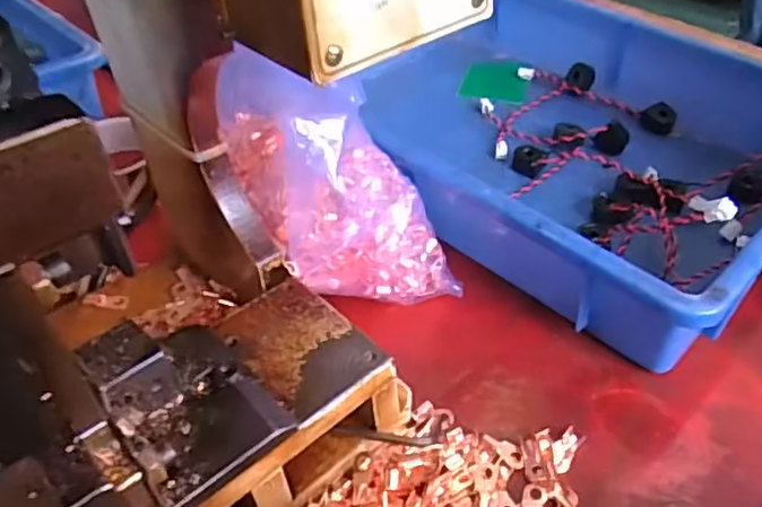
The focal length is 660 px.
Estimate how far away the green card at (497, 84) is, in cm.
63.2
